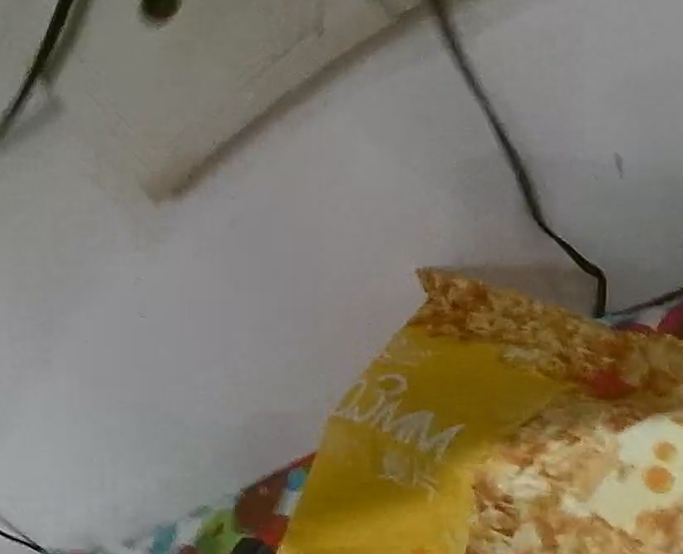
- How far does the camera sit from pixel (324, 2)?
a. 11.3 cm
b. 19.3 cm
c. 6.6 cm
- a. 11.3 cm
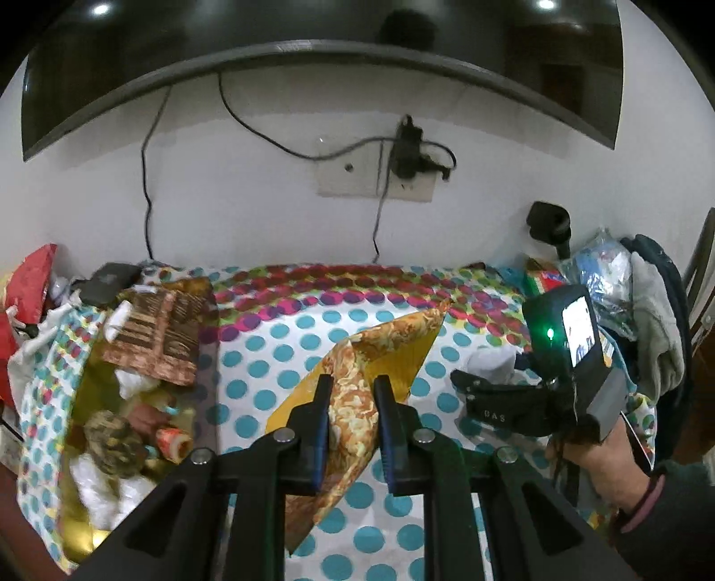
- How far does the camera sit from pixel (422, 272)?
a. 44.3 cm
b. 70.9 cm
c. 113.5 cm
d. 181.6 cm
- a. 44.3 cm
